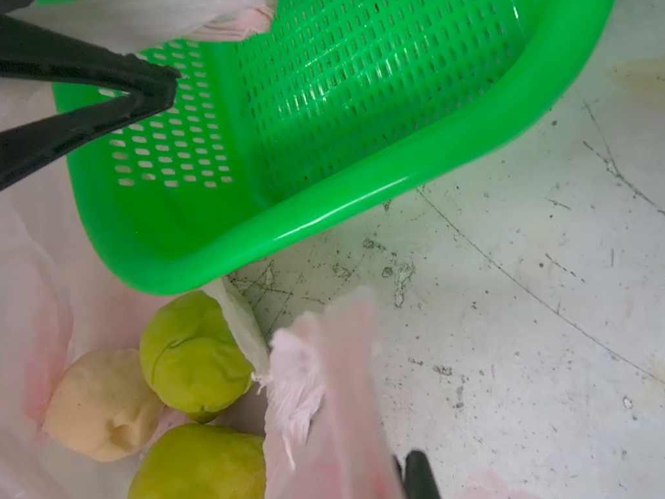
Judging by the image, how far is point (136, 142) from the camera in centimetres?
25.5

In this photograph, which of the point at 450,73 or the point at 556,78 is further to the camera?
the point at 450,73

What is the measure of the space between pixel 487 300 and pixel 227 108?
0.204m

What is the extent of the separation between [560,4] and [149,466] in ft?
0.969

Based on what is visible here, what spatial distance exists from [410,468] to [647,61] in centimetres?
19.8

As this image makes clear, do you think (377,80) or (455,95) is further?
(377,80)

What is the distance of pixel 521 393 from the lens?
0.700ft

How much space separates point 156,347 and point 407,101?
203 mm

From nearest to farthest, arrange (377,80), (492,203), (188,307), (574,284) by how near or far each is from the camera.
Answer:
(574,284), (492,203), (377,80), (188,307)

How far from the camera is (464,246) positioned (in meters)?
0.229

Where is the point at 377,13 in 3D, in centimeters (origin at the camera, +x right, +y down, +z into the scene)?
(2.8, -12.9, 25.0)

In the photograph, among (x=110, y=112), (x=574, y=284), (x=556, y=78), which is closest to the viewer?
(x=556, y=78)

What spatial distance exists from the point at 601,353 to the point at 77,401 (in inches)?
12.37

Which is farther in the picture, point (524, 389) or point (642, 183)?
point (524, 389)

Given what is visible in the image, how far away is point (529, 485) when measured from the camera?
0.695 ft

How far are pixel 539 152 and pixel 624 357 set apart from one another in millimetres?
99

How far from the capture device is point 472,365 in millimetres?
227

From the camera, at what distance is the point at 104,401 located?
1.011 ft

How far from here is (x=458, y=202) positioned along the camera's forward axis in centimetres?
23.0

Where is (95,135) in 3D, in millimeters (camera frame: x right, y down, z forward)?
(-86, -40, 176)

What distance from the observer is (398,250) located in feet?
0.823

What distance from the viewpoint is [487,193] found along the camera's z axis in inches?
8.69

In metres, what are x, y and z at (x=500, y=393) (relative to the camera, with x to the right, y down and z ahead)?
(0.088, 0.069, 0.219)
